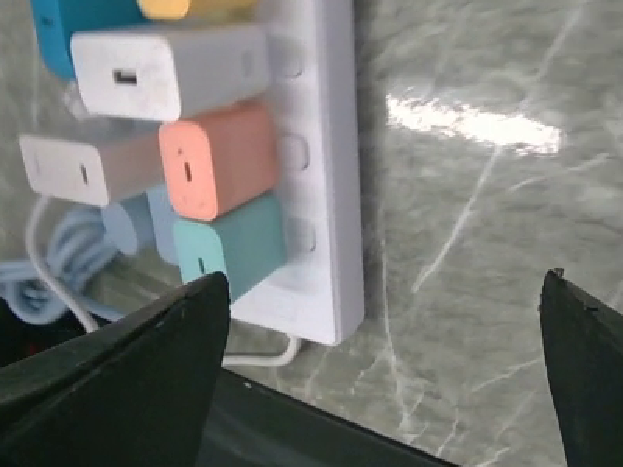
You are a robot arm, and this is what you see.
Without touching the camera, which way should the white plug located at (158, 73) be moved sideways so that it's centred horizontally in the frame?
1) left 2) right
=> 2
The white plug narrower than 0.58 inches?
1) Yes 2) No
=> 2
